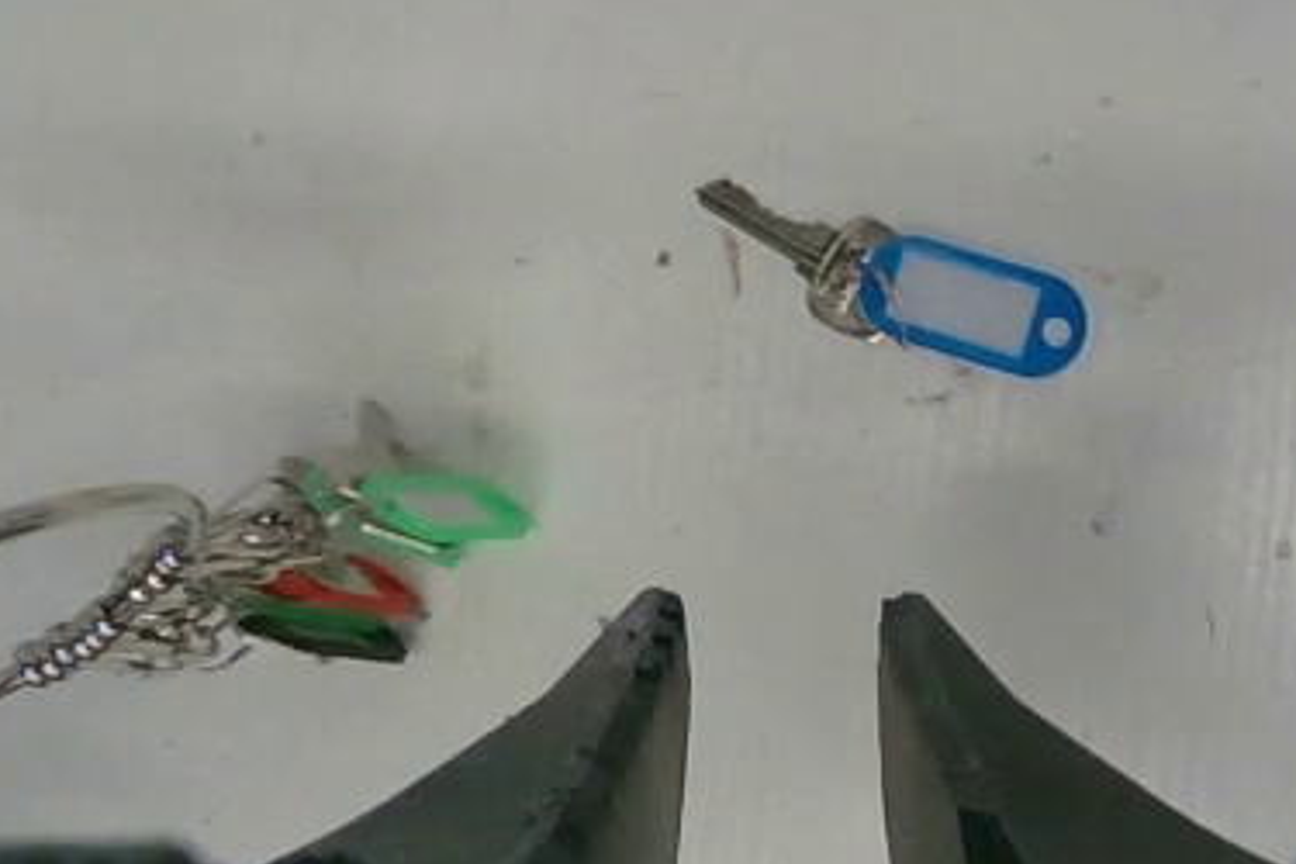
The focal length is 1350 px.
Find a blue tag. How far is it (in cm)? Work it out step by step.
Location: (941, 298)
Edges: (867, 276), (1086, 340)
Span in pixels = √((1086 − 867)² + (340 − 276)²) = 228 px
True span ≈ 4.8 cm
Distance from the camera = focal length × true span / span in pixels = 1350 × 4.8 / 228 = 28.4 cm
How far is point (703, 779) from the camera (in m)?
0.308
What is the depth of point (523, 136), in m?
0.310
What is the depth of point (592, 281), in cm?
30.8
